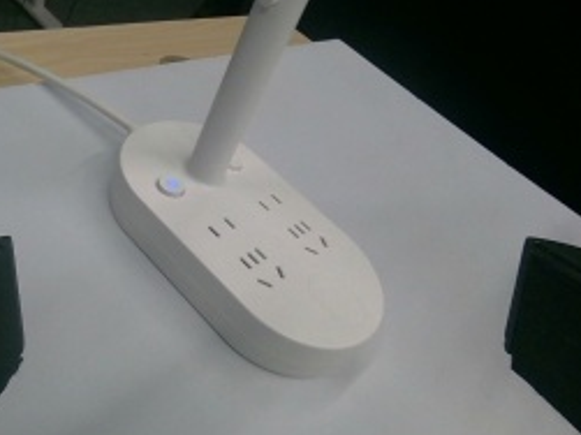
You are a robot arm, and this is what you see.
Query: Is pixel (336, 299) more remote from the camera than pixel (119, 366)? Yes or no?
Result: yes
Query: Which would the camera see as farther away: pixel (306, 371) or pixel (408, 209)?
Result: pixel (408, 209)
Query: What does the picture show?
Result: A white oval power strip base with sockets, a lit button and an upright post sits on a pale surface, with dark gripper jaws at the edges.
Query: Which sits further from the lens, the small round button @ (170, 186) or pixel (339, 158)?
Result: pixel (339, 158)
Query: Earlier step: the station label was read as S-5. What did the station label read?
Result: The station label read S-5.
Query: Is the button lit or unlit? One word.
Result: Lit
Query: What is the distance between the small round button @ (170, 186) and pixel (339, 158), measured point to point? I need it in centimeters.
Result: 20.2 cm
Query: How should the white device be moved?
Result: Hold it steady and avoid tugging the cable.
